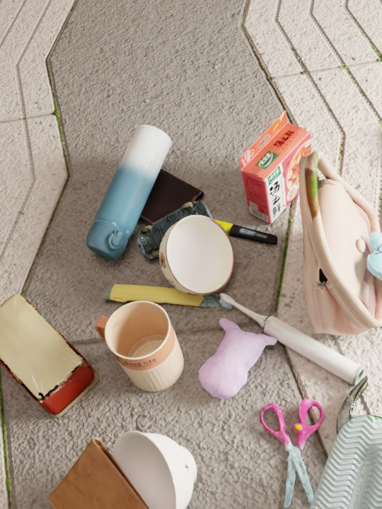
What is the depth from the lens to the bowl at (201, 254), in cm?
92.4
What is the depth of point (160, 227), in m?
0.964
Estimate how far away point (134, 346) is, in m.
0.805
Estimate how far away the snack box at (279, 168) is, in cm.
95.9
